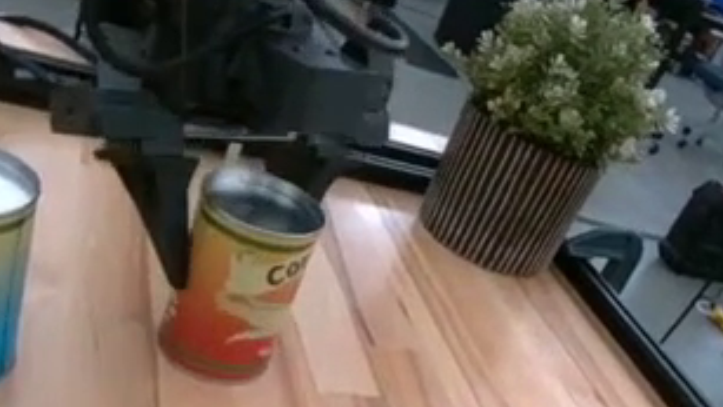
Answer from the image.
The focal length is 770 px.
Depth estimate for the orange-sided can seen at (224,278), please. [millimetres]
393 millimetres, roughly.
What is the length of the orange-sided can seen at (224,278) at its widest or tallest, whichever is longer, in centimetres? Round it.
Roughly 11 centimetres.
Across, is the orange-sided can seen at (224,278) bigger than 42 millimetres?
Yes.
